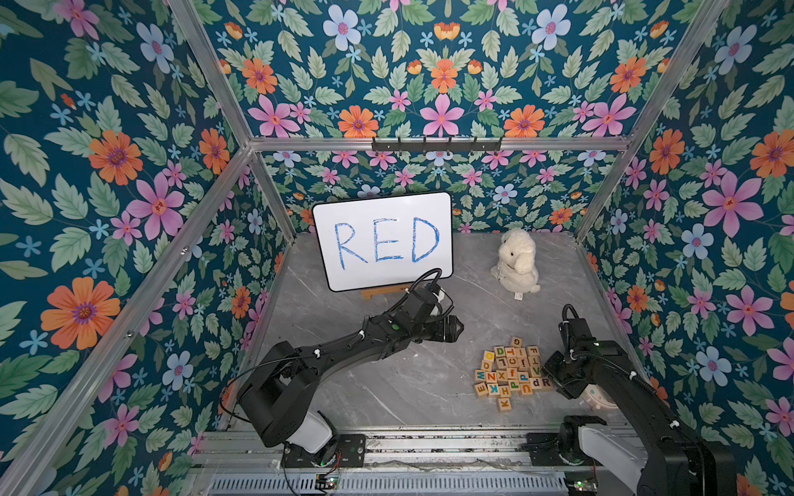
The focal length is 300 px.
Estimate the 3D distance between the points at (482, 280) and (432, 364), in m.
0.360
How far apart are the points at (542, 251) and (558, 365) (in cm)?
54.5
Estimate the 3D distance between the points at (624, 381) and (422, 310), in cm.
39.0
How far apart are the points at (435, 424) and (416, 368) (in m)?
0.155
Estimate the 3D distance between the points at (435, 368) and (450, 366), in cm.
4.5
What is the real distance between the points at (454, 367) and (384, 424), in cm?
24.6
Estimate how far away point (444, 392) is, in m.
0.848
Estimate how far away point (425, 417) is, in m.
0.808
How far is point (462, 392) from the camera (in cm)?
84.5
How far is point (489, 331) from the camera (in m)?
0.960
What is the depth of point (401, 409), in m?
0.820
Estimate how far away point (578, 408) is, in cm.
82.4
